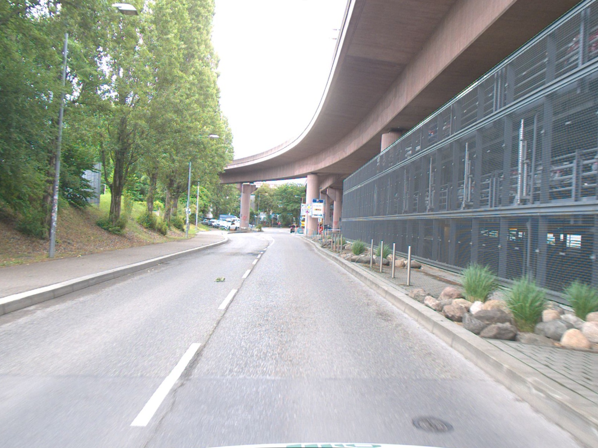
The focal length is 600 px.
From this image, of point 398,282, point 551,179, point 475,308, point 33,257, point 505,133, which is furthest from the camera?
point 33,257

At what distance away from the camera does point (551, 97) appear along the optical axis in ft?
44.7

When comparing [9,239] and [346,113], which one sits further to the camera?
[346,113]

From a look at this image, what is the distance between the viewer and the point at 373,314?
33.9ft

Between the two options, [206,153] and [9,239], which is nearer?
[9,239]

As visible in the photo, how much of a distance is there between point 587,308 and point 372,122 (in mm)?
40531

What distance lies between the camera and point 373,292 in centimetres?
1375

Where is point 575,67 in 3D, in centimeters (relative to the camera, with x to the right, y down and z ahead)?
(570, -309, 1239)

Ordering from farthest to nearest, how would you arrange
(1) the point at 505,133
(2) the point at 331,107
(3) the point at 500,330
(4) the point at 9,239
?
1. (2) the point at 331,107
2. (4) the point at 9,239
3. (1) the point at 505,133
4. (3) the point at 500,330

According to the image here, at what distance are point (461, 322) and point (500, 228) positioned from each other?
843 centimetres

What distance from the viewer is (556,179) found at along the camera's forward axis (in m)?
13.5

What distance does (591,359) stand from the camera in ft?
21.8

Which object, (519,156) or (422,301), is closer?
(422,301)

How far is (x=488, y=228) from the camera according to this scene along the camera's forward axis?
1742cm

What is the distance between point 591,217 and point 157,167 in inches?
1138

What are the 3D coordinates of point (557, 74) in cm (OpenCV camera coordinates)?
(570, -315, 1325)

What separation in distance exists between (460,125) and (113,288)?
13124 mm

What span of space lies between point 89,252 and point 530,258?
56.2ft

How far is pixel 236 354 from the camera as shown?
22.8 ft

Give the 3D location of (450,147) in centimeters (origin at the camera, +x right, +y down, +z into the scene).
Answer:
(554, -267, 2196)

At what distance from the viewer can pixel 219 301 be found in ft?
38.2

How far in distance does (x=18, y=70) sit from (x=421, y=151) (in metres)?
16.3

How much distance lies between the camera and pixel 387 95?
4268 cm
